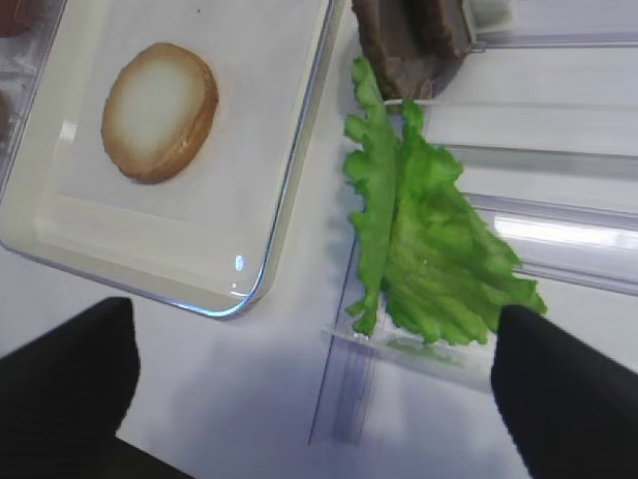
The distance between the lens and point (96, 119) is 15.6 in.
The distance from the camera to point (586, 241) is 9.0 in.
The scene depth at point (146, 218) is 13.9 in.
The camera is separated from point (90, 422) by 4.0 in.
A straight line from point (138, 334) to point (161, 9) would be 9.5 in long.
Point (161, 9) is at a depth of 15.1 in.
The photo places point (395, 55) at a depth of 8.5 in.
